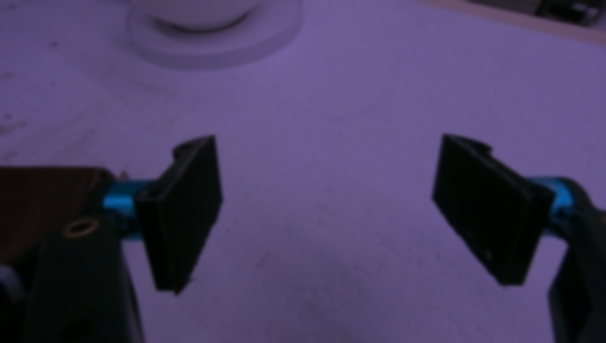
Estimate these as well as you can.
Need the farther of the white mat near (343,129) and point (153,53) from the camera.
point (153,53)

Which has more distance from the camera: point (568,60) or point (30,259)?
point (568,60)

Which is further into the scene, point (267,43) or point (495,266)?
point (267,43)

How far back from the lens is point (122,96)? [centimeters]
23.9

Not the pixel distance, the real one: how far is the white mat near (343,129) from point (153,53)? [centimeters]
17.5

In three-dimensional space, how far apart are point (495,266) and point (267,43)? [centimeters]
23.6

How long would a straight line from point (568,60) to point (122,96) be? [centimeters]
35.3

